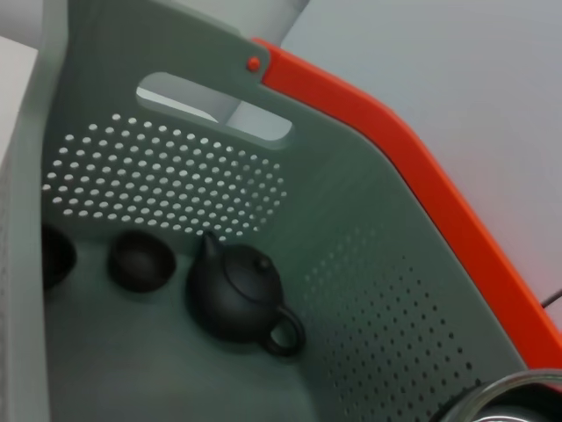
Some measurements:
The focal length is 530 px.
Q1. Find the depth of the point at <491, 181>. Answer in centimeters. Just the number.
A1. 36.0

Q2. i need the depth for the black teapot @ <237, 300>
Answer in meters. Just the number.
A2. 0.366

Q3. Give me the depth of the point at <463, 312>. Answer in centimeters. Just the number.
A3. 32.2

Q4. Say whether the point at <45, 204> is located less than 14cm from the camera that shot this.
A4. No

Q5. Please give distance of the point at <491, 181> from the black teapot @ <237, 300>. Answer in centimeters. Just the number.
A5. 19.0

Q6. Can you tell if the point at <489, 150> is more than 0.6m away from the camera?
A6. No

